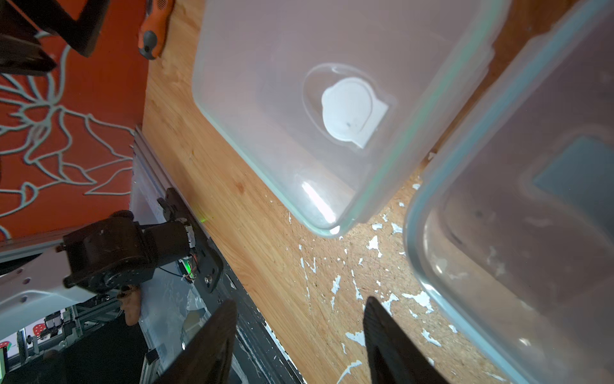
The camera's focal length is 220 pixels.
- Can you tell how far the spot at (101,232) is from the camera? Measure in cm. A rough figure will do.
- Approx. 27 centimeters
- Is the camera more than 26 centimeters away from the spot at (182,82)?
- Yes
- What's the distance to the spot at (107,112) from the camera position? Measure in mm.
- Approx. 466 millimeters
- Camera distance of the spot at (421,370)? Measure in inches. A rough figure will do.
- Approx. 2 inches
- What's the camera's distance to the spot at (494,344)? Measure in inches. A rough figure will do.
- Approx. 4 inches
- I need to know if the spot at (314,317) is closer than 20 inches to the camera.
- Yes
